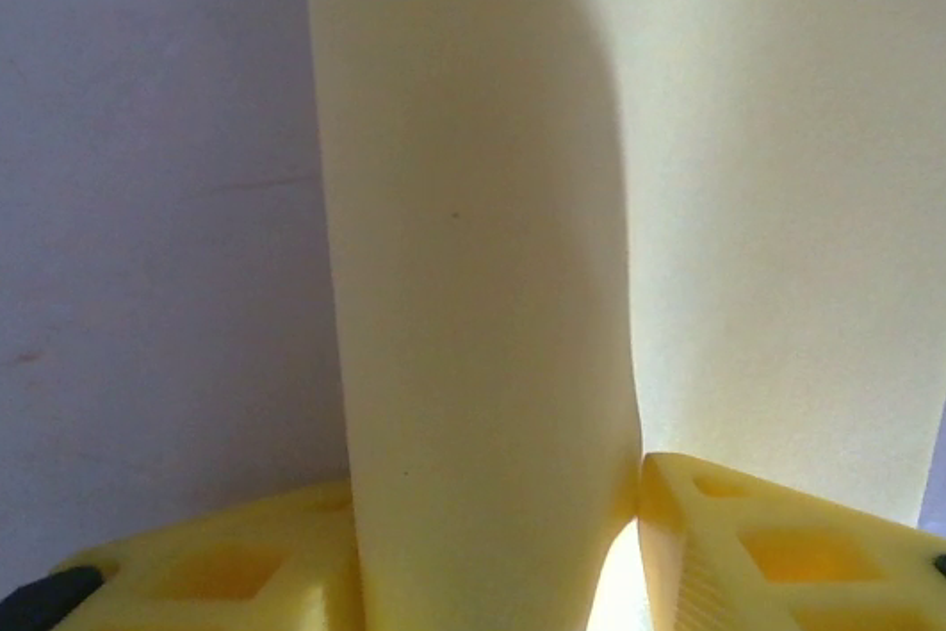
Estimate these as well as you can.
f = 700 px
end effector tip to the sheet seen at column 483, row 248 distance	5 centimeters.
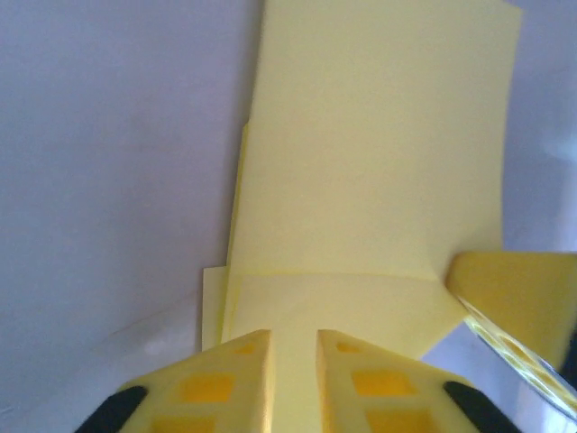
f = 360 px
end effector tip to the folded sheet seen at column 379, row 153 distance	8 centimeters.
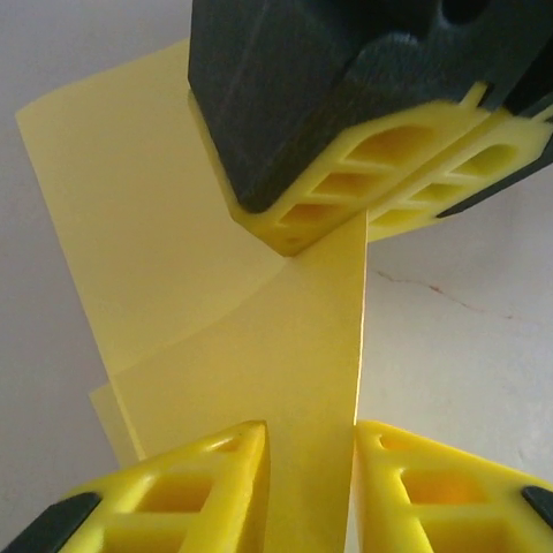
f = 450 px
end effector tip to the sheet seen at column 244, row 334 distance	4 centimeters.
